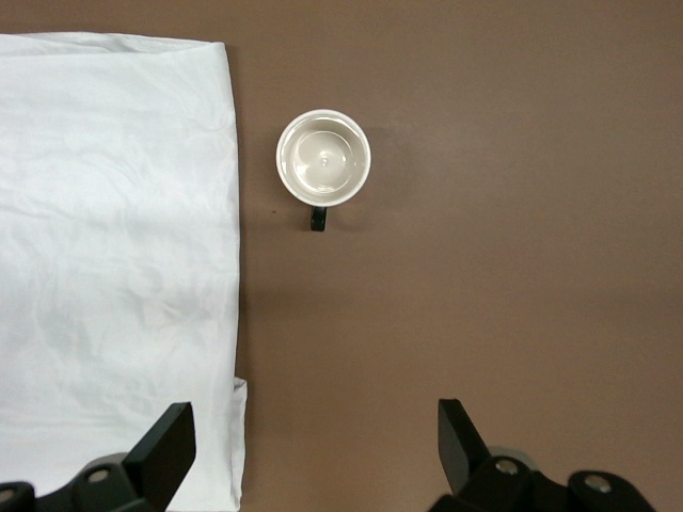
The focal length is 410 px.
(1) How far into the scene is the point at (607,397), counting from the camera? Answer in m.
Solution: Around 0.536 m.
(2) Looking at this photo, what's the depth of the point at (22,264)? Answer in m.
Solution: Around 0.503 m.
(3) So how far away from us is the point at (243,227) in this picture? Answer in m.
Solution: Around 0.506 m.
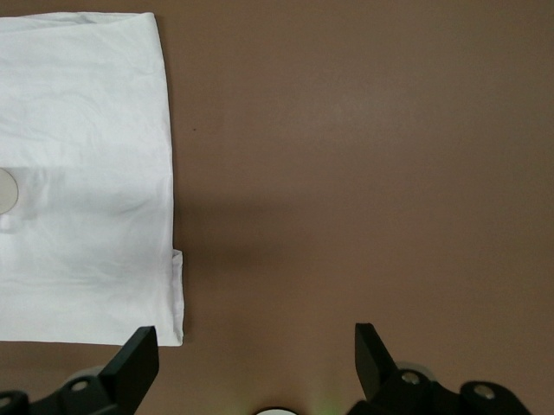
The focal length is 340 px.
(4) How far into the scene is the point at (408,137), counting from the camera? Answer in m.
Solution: Around 0.566 m.
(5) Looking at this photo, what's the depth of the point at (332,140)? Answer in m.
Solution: Around 0.574 m.
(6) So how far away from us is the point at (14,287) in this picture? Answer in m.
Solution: Around 0.623 m.
